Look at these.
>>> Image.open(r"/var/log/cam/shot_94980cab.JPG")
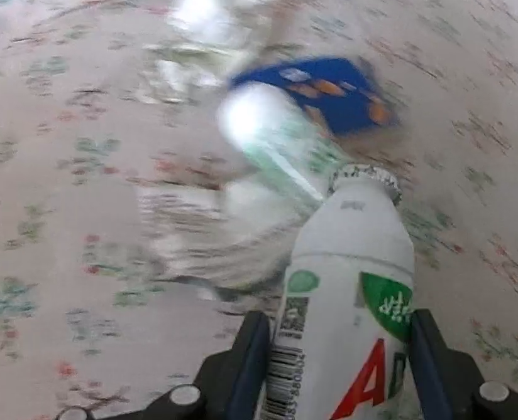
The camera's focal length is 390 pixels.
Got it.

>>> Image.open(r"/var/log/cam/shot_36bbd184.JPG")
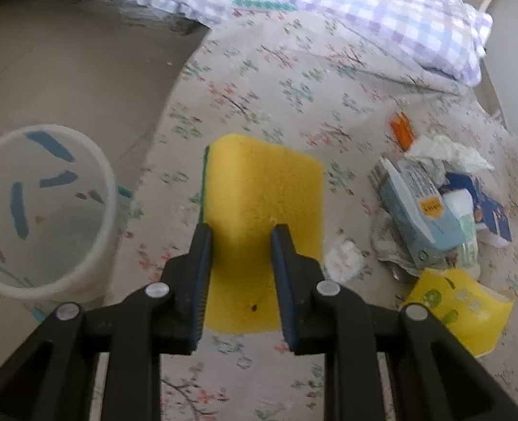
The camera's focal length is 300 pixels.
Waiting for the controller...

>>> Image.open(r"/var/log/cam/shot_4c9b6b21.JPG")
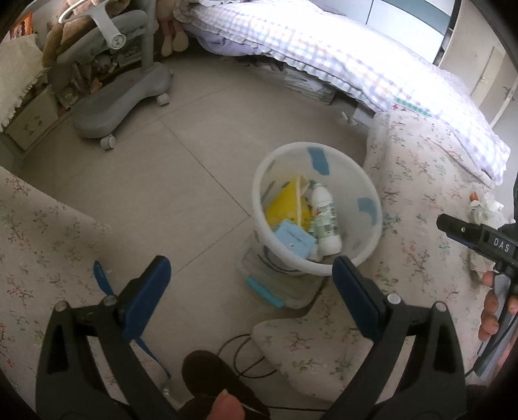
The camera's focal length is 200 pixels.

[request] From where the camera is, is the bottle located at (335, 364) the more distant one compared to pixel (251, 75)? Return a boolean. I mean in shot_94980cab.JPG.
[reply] false
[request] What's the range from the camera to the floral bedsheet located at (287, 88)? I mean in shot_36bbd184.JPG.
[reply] That's 336 millimetres.
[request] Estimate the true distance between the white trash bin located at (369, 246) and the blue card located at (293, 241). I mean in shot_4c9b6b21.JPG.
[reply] Roughly 99 millimetres in a straight line.
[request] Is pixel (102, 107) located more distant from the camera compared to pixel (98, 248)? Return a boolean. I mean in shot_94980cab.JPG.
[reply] true
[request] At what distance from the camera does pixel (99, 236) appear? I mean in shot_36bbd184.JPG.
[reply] Close to 229 millimetres.
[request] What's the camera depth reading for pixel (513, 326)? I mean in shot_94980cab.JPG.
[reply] That's 178 millimetres.
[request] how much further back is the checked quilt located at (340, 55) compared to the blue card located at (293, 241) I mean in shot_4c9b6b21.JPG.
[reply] Roughly 214 millimetres farther from the camera.
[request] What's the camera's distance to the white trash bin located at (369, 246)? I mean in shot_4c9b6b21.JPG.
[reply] The camera is 213 millimetres from the white trash bin located at (369, 246).
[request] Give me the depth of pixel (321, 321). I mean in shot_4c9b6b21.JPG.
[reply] Close to 272 millimetres.
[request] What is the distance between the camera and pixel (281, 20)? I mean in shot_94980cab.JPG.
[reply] 307 millimetres, roughly.
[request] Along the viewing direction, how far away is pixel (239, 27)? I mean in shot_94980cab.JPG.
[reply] The depth is 215 millimetres.
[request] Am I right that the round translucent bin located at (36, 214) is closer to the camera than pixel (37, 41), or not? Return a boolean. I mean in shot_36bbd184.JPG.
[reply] true
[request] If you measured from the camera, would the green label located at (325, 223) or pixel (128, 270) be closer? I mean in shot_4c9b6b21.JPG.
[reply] The green label located at (325, 223) is closer to the camera.
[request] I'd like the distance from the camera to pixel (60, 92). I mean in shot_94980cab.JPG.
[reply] I'd say 266 millimetres.
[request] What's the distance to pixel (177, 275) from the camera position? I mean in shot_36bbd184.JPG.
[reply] Around 91 millimetres.
